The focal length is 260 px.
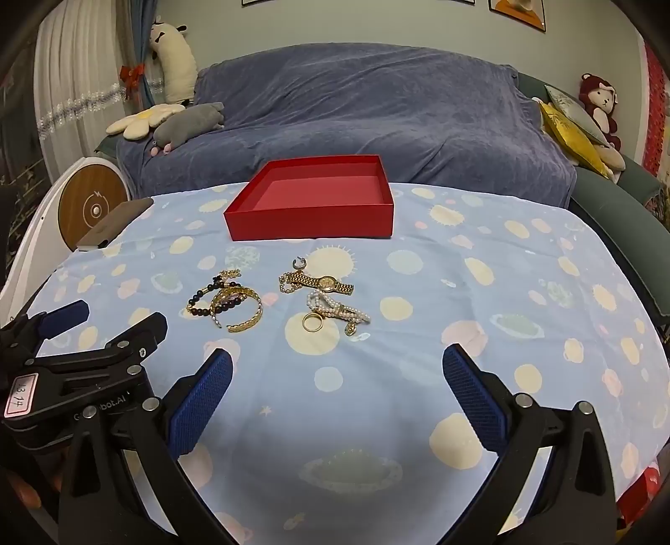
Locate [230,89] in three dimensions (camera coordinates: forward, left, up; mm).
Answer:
(1219, 653, 1146)

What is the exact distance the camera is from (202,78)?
1212 mm

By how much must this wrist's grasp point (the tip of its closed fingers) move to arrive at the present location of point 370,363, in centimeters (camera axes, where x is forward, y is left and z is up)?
(8.6, -3.0, -4.4)

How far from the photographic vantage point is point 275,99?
3.711 feet

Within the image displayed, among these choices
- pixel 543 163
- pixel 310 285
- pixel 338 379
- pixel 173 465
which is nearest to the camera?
pixel 173 465

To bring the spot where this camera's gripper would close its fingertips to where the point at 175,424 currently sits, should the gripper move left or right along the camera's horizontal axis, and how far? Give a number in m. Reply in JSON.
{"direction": "left", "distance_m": 0.049}

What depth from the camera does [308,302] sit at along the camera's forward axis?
10.69 inches

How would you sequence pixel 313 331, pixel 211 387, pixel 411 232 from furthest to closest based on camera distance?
pixel 411 232, pixel 313 331, pixel 211 387

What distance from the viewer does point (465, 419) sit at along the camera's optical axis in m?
0.166

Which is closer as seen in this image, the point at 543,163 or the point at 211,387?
the point at 211,387

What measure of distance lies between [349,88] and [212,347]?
4.283ft

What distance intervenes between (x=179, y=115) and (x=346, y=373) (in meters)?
1.438

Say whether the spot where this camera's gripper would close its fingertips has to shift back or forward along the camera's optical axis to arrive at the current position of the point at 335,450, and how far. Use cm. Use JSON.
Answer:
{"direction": "forward", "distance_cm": 2.9}

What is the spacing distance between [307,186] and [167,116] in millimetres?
1145

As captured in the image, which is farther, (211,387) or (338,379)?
(338,379)

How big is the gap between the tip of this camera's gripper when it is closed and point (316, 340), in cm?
11.3

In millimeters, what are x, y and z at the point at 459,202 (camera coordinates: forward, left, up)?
(440, -238, 133)

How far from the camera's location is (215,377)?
8.8cm

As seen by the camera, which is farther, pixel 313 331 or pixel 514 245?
pixel 514 245

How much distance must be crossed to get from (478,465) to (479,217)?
0.390m

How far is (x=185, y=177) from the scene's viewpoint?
959mm

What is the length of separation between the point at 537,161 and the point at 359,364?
3.715 ft

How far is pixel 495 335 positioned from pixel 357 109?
1.203 m

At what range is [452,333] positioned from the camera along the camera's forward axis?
23.2 centimetres

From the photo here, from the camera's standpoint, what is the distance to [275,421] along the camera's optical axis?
17.7 cm

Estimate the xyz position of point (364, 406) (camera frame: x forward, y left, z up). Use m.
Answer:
(0.186, -0.024, -0.107)

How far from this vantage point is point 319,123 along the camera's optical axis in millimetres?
1014
